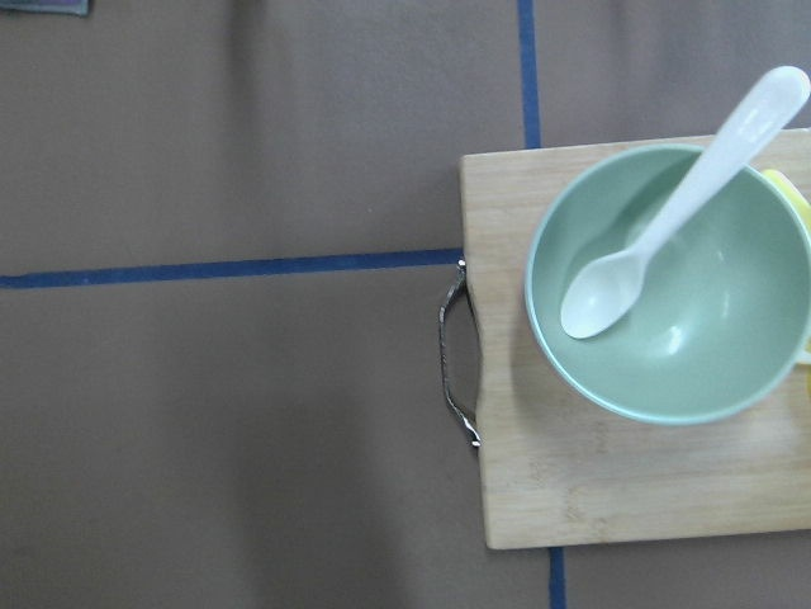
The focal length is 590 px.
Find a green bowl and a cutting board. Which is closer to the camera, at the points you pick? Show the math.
Green bowl: at (714, 333), depth ≈ 31.3 cm
Cutting board: at (575, 472), depth ≈ 34.8 cm
Compare the depths: 31.3 < 34.8
Closer to the camera: green bowl
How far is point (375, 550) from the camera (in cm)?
36.3
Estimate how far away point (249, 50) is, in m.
0.38
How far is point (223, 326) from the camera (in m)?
0.37
